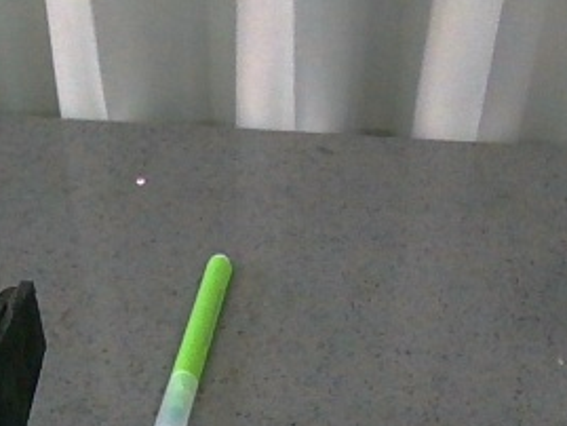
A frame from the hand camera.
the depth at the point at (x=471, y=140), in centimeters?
67.5 centimeters.
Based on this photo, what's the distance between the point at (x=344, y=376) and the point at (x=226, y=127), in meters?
0.308 meters.
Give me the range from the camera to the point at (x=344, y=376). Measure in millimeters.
469 millimeters.
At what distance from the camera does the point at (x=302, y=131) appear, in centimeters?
67.9 centimeters.
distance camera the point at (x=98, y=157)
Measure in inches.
25.2 inches.
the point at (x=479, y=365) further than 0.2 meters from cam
Yes.
